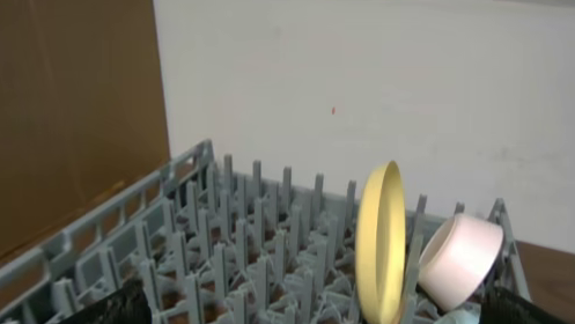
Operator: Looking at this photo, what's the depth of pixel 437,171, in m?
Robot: It's about 0.608 m away.
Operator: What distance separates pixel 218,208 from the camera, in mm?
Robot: About 620 mm.
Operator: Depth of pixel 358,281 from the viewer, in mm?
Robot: It's about 333 mm away.
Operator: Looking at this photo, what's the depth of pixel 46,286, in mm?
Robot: It's about 406 mm away.
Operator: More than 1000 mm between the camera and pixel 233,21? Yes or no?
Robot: no
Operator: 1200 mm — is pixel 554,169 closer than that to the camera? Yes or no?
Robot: yes
